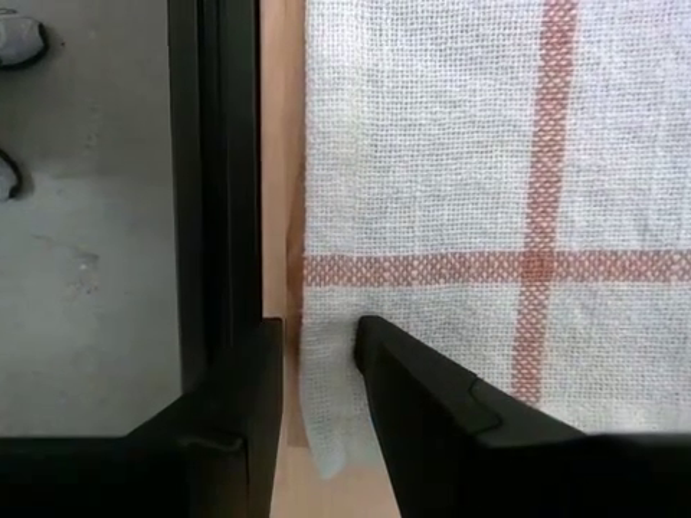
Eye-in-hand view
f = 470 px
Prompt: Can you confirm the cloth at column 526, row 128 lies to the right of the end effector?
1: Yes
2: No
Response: 1

